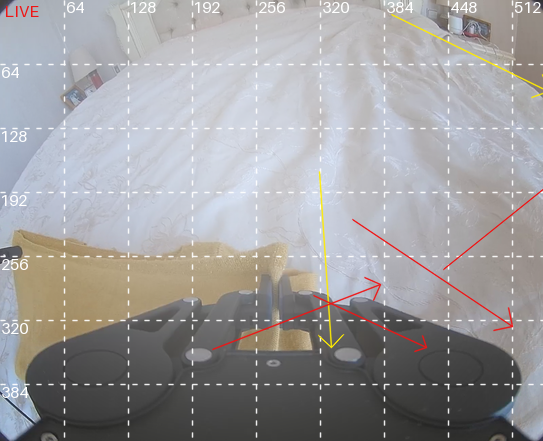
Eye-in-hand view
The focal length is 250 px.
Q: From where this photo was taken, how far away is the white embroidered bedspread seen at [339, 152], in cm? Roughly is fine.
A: 30
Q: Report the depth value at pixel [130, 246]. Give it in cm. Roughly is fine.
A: 27
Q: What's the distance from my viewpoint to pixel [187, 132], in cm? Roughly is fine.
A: 40
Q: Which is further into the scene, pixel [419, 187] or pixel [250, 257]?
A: pixel [419, 187]
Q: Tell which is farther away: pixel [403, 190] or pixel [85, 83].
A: pixel [85, 83]
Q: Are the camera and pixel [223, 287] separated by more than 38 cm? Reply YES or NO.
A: NO
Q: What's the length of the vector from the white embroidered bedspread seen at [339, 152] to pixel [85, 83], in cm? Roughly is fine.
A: 188
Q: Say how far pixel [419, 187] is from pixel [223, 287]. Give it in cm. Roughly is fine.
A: 21
